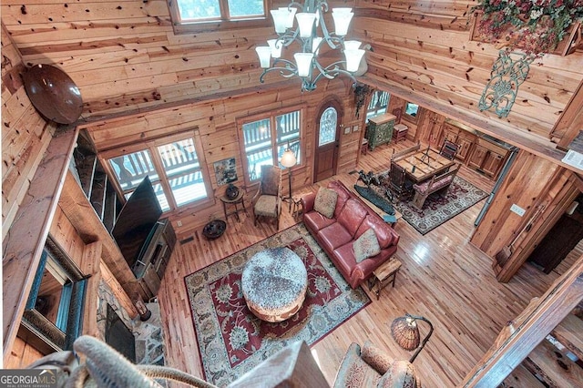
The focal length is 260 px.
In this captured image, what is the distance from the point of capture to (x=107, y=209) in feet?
12.2

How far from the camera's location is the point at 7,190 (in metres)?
1.86

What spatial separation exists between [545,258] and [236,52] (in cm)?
625

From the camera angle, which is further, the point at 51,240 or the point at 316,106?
the point at 316,106

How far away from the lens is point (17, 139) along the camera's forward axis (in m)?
2.28

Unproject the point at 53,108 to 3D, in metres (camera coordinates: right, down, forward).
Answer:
(-2.72, -0.97, 2.94)

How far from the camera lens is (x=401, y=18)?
13.5 ft

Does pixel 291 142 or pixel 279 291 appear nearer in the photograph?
pixel 279 291

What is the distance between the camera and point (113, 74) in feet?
11.6

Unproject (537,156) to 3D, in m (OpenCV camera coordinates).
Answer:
(3.28, -0.50, 3.43)

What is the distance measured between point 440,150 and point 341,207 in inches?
194

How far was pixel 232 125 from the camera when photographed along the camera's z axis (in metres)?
4.71

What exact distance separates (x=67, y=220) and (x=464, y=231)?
6497 millimetres

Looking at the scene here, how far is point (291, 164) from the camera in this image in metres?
4.65

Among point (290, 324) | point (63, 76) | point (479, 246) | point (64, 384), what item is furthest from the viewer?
point (479, 246)

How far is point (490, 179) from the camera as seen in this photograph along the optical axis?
675 centimetres

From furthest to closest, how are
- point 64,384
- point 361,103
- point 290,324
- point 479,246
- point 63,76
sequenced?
point 361,103 → point 479,246 → point 290,324 → point 63,76 → point 64,384

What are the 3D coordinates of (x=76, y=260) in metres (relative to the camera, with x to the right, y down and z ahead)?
(-2.19, 0.67, 2.62)

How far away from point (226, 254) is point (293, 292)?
1780 millimetres

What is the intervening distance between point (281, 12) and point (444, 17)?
2.54 meters

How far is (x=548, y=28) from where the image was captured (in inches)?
106

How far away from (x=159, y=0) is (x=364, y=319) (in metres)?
5.29
